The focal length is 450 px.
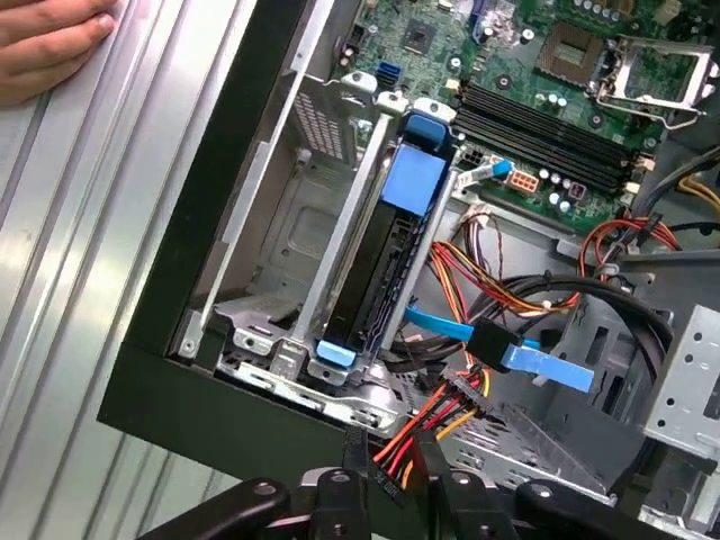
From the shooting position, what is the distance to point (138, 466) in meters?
0.36

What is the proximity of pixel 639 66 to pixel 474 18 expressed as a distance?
12.9 centimetres

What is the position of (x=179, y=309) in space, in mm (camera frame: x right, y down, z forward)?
(-72, 14, 178)

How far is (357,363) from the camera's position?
198mm

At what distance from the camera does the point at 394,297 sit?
0.659ft

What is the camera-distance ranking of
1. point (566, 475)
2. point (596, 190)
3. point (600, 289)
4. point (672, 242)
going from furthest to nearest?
point (596, 190)
point (672, 242)
point (600, 289)
point (566, 475)

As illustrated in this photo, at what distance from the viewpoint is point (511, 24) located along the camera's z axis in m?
0.33

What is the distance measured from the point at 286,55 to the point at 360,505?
0.16 m

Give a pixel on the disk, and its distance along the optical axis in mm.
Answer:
(377, 266), 197 mm

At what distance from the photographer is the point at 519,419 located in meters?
0.31

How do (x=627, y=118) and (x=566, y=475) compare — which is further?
(x=627, y=118)

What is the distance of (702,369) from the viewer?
18.8 centimetres

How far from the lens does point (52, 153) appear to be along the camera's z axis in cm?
35.0

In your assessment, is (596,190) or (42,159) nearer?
(596,190)

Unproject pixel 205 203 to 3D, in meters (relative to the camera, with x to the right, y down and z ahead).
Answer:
(-0.062, -0.029, 0.177)

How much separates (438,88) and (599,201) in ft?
0.48

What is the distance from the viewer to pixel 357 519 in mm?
90

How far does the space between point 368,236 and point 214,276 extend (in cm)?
6.8
